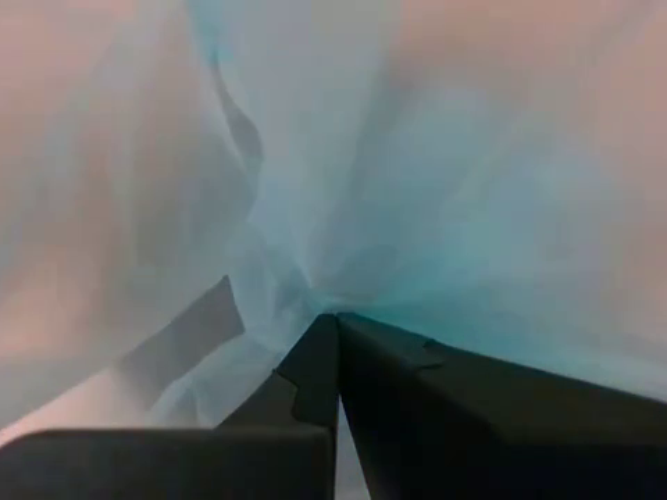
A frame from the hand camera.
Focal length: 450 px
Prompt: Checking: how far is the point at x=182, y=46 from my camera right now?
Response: About 133 mm.

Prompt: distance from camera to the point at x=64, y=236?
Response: About 146 mm.

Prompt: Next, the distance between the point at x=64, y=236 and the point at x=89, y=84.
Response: About 52 mm.

